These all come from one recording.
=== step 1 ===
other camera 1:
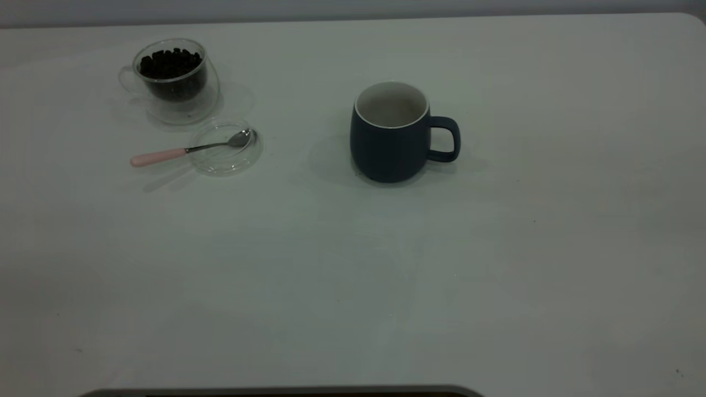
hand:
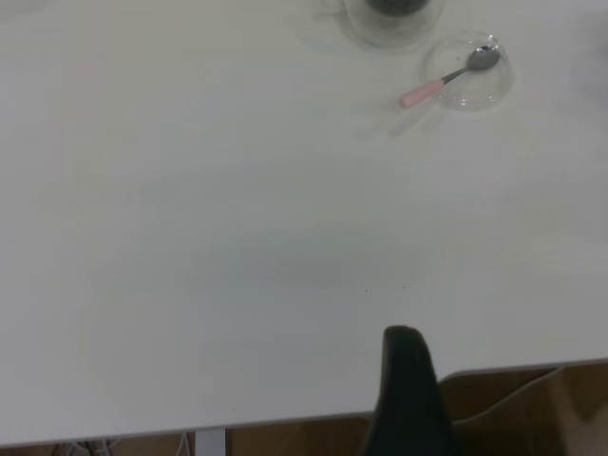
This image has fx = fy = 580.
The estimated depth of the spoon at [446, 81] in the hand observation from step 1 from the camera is 575 mm.
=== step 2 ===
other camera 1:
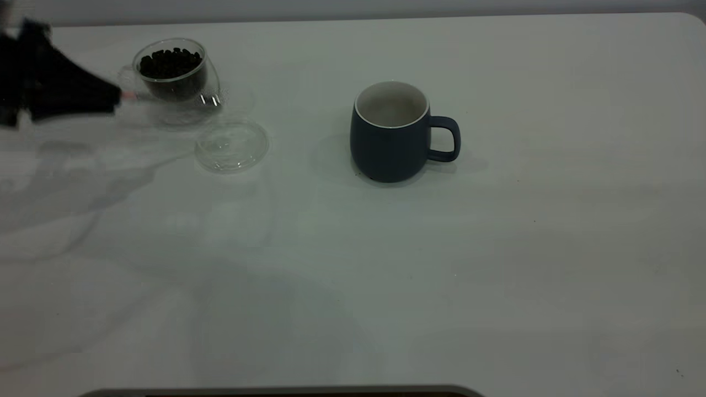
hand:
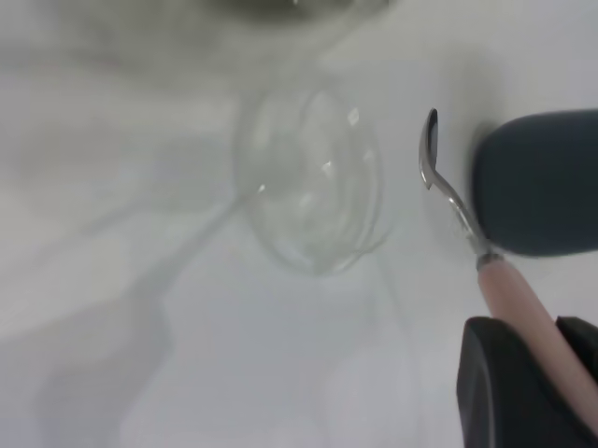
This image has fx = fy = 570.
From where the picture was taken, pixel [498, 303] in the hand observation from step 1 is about 480 mm away.
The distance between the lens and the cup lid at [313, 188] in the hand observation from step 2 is 259 mm.
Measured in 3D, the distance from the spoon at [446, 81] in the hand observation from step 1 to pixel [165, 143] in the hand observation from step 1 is 280 mm.
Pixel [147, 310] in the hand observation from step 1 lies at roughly 485 mm from the camera.
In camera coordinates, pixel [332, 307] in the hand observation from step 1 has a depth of 482 mm.
